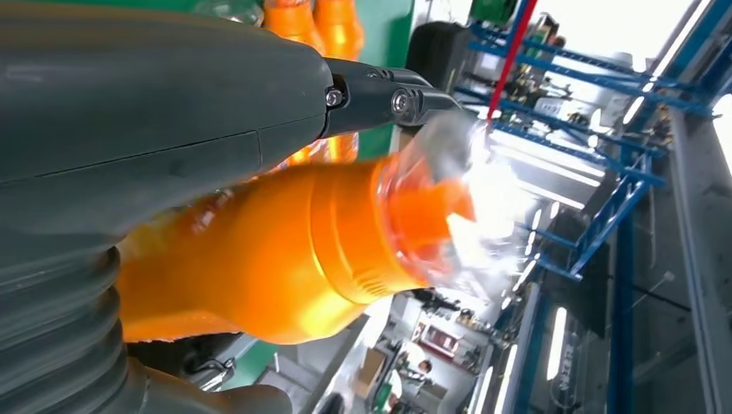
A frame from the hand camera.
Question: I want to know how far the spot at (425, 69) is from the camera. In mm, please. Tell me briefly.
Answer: The camera is separated from the spot at (425, 69) by 857 millimetres.

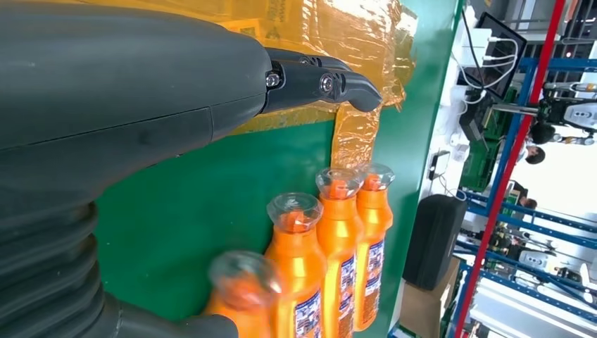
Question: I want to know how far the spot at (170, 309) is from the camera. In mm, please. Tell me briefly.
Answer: The camera is separated from the spot at (170, 309) by 277 millimetres.

